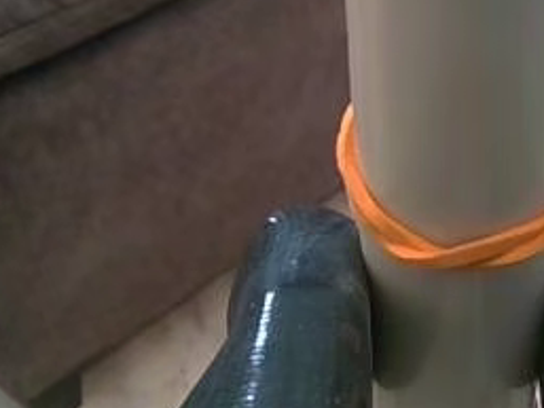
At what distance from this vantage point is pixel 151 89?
847mm

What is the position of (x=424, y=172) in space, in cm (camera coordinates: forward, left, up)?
(7.0, -1.2, 0.3)

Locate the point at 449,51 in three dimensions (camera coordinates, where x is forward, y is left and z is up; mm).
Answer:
(63, -13, 11)

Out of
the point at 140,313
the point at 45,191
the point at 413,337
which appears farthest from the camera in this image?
the point at 140,313

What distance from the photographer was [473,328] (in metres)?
0.083

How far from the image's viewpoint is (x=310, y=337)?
0.072 metres

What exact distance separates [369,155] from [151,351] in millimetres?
1046

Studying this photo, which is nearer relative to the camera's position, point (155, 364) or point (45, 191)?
point (45, 191)

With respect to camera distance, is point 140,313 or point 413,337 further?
point 140,313

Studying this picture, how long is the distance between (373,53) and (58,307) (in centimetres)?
85.8

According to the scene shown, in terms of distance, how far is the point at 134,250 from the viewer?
0.920 metres

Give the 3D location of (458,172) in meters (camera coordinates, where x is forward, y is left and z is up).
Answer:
(0.068, -0.015, 0.003)

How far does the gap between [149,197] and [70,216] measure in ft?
0.270

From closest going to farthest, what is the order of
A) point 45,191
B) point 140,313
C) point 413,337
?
point 413,337 → point 45,191 → point 140,313

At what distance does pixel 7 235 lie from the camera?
830 millimetres

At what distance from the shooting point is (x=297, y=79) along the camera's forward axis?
3.150 feet

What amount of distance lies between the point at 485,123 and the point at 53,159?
0.783 metres

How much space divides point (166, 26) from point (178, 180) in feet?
0.538

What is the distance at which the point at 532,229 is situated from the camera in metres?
0.073

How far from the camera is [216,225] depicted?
99.1 cm

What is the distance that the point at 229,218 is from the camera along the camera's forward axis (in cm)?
100.6

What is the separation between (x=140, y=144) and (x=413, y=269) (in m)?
0.800
